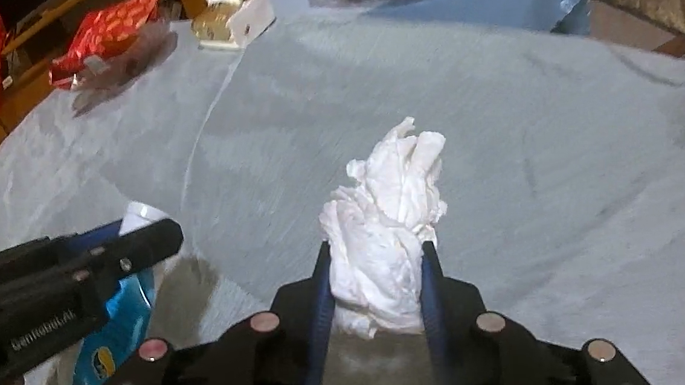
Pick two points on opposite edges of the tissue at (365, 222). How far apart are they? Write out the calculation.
Real size ≈ 3.8 cm
Edge pixels: (320, 213), (435, 236)
Size in the image = √((435 - 320)² + (236 - 213)²) = 117 px
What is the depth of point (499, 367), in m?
0.06
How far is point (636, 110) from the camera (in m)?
0.24
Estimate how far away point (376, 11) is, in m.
0.50
